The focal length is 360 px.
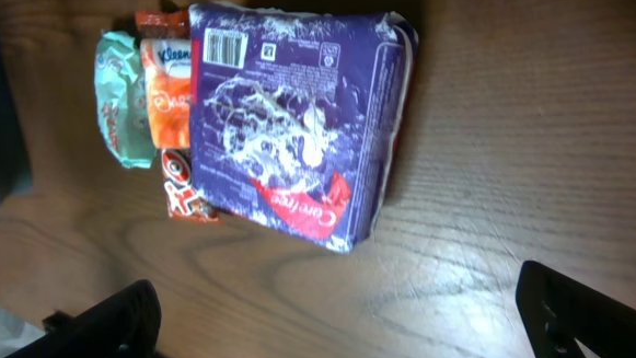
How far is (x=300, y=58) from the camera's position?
17.2 cm

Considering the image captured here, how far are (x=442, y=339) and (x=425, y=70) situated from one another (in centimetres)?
17.7

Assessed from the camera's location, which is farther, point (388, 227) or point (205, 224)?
point (205, 224)

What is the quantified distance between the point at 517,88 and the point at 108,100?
11.35 inches

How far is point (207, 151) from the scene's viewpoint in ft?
0.73

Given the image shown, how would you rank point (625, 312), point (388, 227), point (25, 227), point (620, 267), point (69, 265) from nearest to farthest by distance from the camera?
1. point (625, 312)
2. point (620, 267)
3. point (388, 227)
4. point (69, 265)
5. point (25, 227)

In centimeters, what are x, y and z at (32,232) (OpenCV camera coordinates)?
(-42.5, 8.0, 53.7)

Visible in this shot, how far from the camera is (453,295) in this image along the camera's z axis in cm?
22.7

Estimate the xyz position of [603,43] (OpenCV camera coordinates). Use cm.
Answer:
(13.1, -6.2, 15.7)

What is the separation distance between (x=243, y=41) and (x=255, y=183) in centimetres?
7.8

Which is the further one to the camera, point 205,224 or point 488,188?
point 205,224

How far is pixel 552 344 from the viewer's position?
8.1cm

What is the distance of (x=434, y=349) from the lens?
246 millimetres

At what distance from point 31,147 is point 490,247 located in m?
0.55

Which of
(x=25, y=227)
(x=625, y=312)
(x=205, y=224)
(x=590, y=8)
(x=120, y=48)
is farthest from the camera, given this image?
(x=25, y=227)

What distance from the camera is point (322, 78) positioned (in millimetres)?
169

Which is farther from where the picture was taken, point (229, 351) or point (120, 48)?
point (229, 351)

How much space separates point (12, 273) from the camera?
626 mm

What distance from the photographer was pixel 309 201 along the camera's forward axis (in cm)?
19.2

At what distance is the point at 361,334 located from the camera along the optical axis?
274mm

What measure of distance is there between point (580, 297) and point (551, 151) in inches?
5.24

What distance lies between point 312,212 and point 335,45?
3.41 inches

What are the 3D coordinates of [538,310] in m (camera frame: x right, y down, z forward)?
(0.054, 0.032, 0.085)
